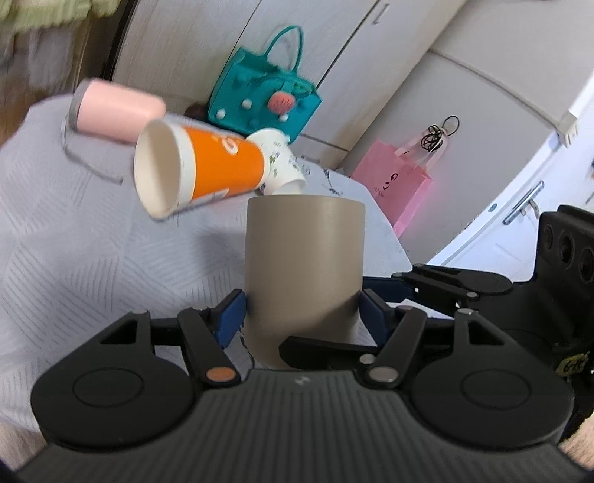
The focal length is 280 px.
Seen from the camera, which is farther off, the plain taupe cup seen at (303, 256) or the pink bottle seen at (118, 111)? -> the pink bottle
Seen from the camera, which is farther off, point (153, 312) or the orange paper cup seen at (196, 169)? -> the orange paper cup seen at (196, 169)
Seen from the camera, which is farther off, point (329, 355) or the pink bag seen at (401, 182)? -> the pink bag seen at (401, 182)
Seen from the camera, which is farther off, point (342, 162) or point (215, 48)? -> point (342, 162)
